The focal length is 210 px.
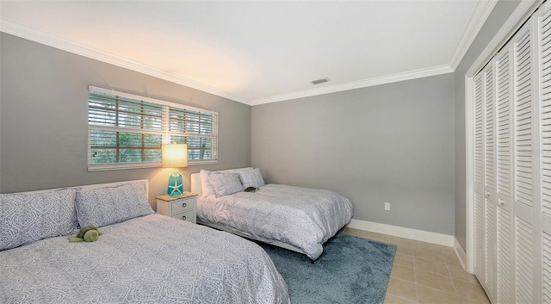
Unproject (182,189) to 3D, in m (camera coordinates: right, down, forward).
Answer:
(-1.42, 0.57, 3.27)

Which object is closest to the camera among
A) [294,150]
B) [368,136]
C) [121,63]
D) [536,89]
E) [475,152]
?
[536,89]

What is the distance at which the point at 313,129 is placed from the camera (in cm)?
402

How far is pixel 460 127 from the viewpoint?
102 inches

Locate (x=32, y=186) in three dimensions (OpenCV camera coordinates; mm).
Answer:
(-2359, 334, 2070)

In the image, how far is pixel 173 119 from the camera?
10.7 ft

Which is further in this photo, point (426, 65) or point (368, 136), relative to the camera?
point (368, 136)

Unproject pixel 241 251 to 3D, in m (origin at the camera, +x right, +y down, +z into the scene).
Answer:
(-0.24, 0.71, 1.51)

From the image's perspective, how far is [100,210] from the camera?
2.03 metres

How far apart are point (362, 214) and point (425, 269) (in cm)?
124

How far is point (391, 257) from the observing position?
2.59m

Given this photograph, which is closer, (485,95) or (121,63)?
(485,95)

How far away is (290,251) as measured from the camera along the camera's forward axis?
9.06ft

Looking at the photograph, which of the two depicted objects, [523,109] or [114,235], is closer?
[523,109]

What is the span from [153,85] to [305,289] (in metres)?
3.16

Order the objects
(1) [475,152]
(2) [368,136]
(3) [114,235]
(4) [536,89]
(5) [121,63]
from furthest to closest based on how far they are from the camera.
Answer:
(2) [368,136], (5) [121,63], (1) [475,152], (3) [114,235], (4) [536,89]

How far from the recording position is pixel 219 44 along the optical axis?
7.66 feet

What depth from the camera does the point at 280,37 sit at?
7.18 feet

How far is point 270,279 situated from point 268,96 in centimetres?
356

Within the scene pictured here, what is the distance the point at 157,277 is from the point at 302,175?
3.21 meters

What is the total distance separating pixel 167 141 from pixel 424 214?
3907 mm

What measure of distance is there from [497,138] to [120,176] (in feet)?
12.6

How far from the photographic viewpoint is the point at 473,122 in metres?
2.22
